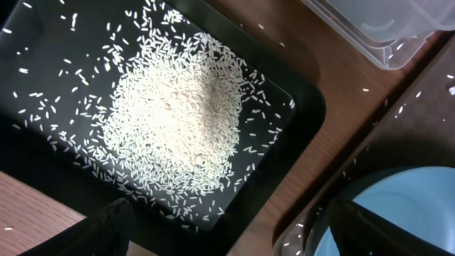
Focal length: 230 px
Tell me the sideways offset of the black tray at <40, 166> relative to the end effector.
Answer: left 15.8 cm
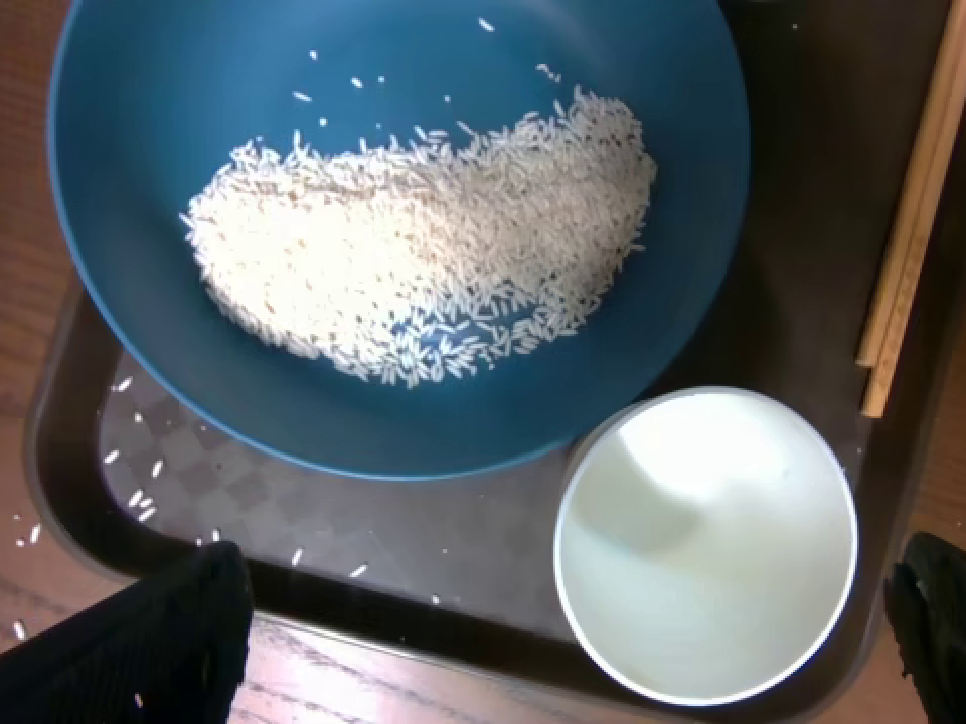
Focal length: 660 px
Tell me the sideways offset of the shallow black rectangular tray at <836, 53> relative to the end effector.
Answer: right 10.7 cm
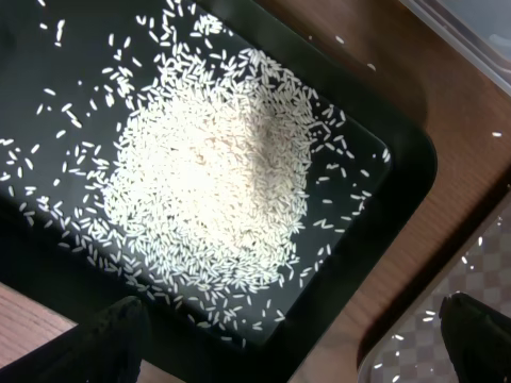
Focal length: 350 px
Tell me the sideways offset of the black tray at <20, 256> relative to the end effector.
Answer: left 15.3 cm
